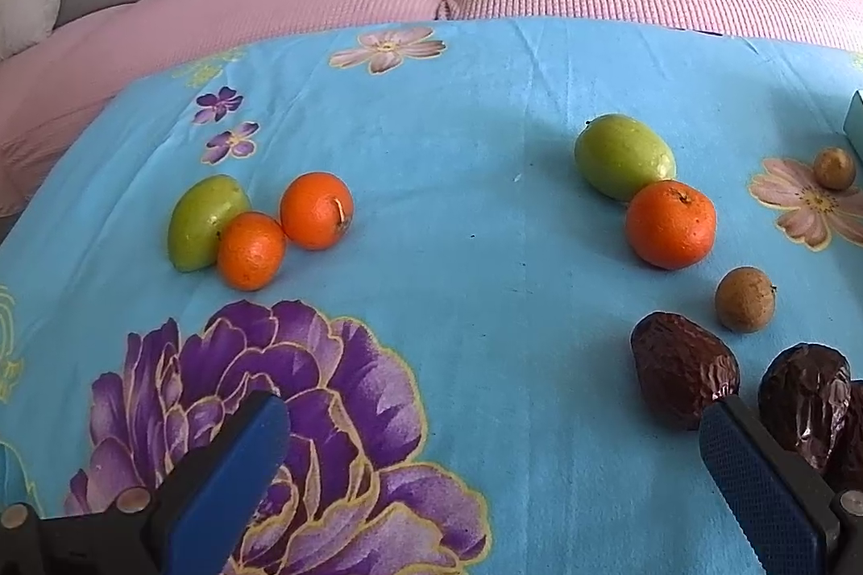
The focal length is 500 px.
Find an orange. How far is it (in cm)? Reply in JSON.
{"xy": [667, 218], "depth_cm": 18.9}
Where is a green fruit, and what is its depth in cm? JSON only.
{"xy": [623, 157], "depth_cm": 21.6}
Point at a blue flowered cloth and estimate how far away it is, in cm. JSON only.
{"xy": [479, 539], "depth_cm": 13.4}
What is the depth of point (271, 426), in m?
0.098
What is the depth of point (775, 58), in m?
0.327
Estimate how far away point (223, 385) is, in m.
0.170
